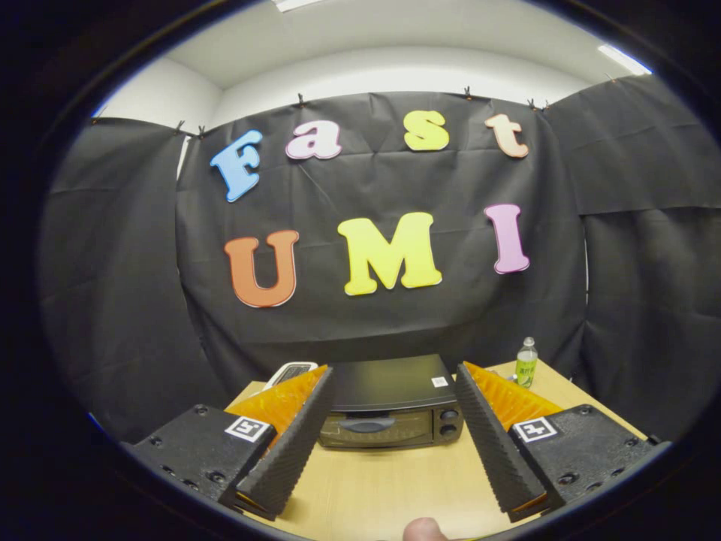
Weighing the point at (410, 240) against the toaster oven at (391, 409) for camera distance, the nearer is the toaster oven at (391, 409).
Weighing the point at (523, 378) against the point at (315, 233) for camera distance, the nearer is the point at (523, 378).
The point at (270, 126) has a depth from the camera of 91 cm.
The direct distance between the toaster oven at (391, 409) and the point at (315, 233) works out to 71 cm.
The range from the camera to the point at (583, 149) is 67 cm.
